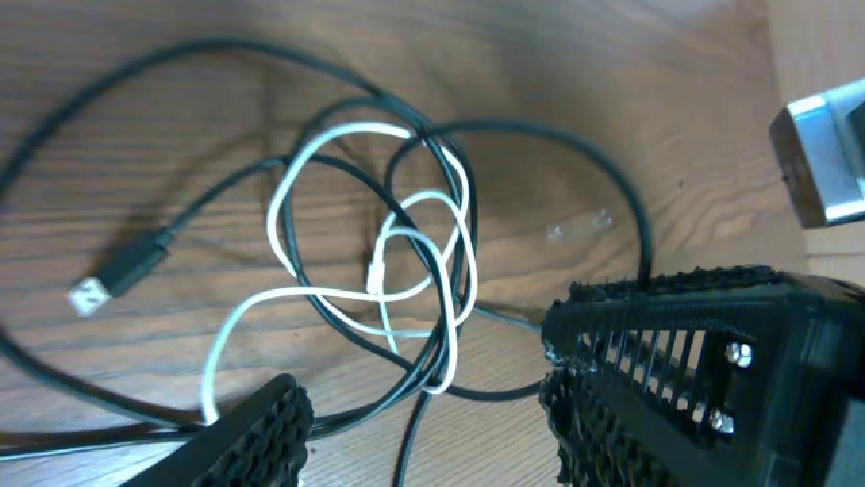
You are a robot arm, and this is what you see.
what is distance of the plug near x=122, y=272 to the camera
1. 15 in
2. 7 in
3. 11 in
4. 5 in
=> 2. 7 in
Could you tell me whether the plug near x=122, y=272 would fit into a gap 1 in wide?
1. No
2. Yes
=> 2. Yes
